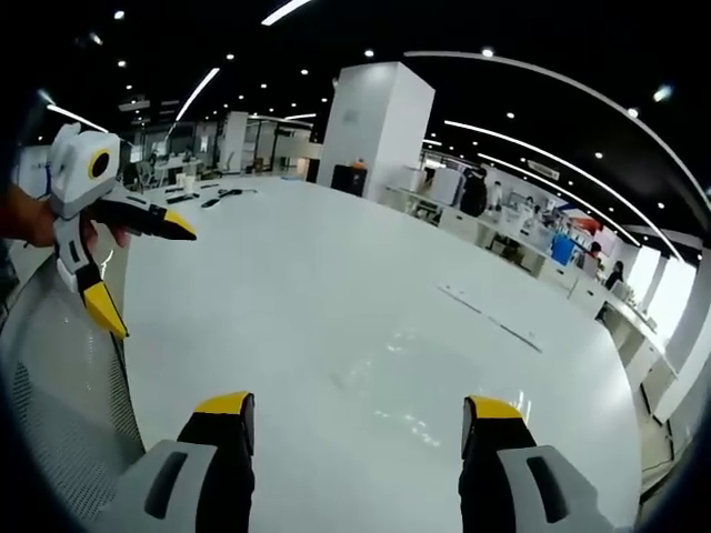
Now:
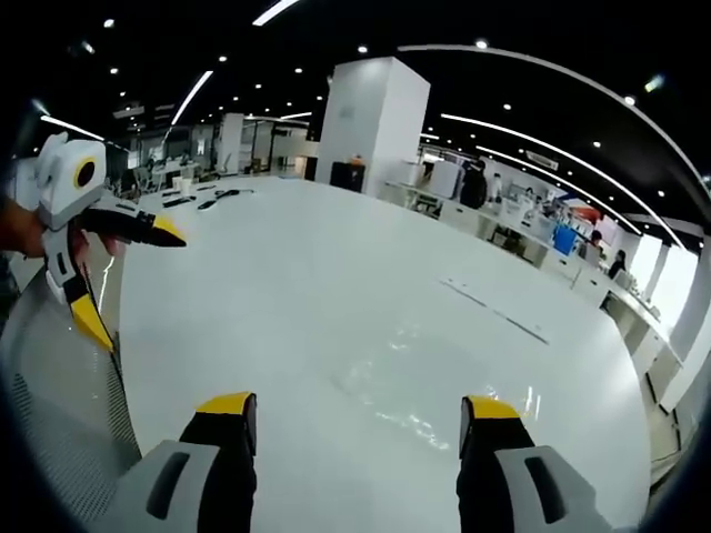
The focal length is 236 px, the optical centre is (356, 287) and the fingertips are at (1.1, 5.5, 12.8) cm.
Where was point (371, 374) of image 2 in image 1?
[369, 374]
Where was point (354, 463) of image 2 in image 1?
[354, 459]
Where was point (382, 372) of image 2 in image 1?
[380, 373]
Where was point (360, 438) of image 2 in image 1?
[359, 435]
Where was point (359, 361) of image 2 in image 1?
[358, 361]
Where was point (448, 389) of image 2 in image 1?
[445, 392]
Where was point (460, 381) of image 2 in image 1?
[456, 384]
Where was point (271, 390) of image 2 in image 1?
[270, 389]
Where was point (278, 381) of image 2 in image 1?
[278, 380]
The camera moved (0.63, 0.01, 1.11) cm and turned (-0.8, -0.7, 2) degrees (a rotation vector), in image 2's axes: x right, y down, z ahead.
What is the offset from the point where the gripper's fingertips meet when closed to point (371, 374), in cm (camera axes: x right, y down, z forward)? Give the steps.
Match in image 1: (369, 374)
Lens distortion: small
Without the rotation = (369, 374) rotated by (0.8, 0.7, -2) degrees = (375, 370)
Shift in x = 375 - 371 = 4 px, too small to triangulate
Depth ≈ 26.8 cm
Right of the camera ≈ 1.8 cm
Down from the camera ≈ 10.4 cm
From the fingertips = (right, down, depth) - fingertips = (1.8, 10.4, 26.8) - (1.1, 5.5, 12.8) = (0.7, 4.9, 14.0) cm
Between the fingers? no
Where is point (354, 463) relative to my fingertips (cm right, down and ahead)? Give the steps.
Match in image 1: (354, 459)
Lens distortion: too large to triangulate
Depth ≈ 17.0 cm
Right of the camera ≈ -0.1 cm
Down from the camera ≈ 15.9 cm
From the fingertips = (right, down, depth) - fingertips = (-0.1, 15.9, 17.0) - (1.1, 5.5, 12.8) = (-1.2, 10.4, 4.2) cm
Between the fingers? no
